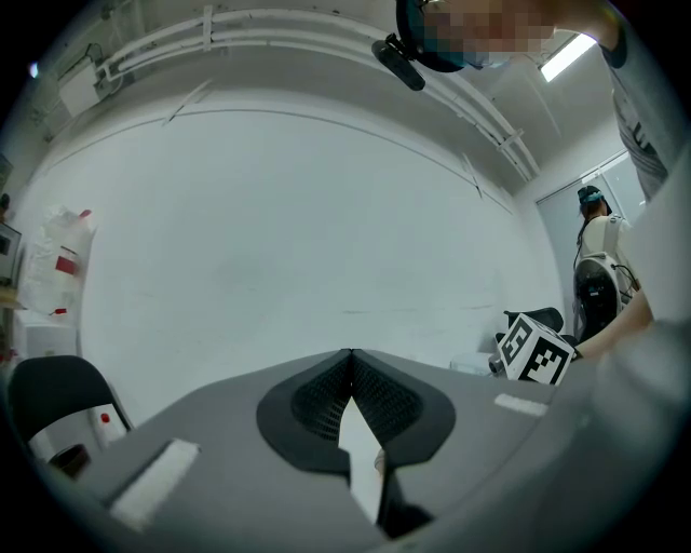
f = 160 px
* **distance between the surface at <327, 188> and the surface at <258, 188>:** 27.6 cm.
* **camera-to-surface at <258, 188> distance:** 53.7 cm.
* **range to the surface at <315, 202>:** 59.7 cm.
* **far object the surface at <488, 202> vs the surface at <337, 326>:** The surface at <488, 202>.
* **farthest of the surface at <420, 133> and the surface at <327, 188>:** The surface at <420, 133>.
